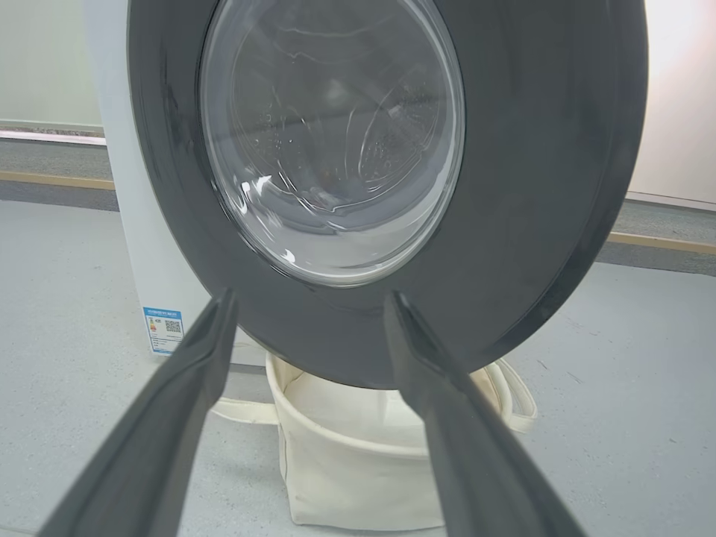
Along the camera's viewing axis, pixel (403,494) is 0.42 m out.
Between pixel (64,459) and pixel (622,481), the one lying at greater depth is pixel (622,481).
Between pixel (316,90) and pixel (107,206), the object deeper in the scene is pixel (107,206).
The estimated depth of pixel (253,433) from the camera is 0.59 m.
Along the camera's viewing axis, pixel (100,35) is 0.37 m out.
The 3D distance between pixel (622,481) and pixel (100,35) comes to 0.98 m.
